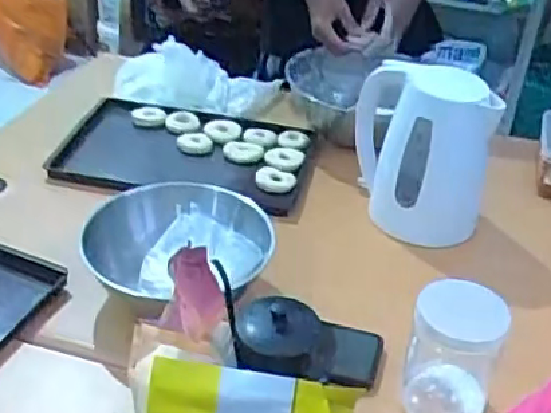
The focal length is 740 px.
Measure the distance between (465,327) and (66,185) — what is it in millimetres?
638

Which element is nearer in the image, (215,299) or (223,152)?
(215,299)

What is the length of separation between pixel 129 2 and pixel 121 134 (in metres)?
1.245

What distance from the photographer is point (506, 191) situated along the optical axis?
4.162 feet

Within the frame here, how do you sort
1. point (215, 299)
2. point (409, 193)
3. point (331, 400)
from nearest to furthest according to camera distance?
point (331, 400) < point (215, 299) < point (409, 193)

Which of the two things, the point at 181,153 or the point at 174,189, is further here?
the point at 181,153

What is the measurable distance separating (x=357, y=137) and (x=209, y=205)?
315 mm

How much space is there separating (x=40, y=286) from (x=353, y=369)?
388mm

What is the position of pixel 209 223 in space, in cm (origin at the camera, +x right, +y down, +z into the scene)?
(-8.1, 2.1, 92.2)

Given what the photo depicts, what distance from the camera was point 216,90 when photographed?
130.1cm

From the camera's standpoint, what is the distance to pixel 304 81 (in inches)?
52.43

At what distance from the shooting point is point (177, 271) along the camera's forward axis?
2.217ft

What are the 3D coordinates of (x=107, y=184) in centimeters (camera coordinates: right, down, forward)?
(-24.3, -3.2, 108.9)

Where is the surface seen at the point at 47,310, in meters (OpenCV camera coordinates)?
(-0.266, 0.121, 0.878)

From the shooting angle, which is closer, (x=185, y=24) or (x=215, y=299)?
(x=215, y=299)

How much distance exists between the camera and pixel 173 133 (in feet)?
4.027

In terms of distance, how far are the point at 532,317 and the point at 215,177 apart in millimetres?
492

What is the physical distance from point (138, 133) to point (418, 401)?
66.6 cm

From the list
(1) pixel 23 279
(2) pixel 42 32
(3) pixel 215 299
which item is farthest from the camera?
(2) pixel 42 32

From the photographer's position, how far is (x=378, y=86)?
105.5cm

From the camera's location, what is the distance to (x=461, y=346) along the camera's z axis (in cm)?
69.6

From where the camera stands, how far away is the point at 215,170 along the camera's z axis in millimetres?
1149

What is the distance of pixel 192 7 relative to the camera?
6.633ft
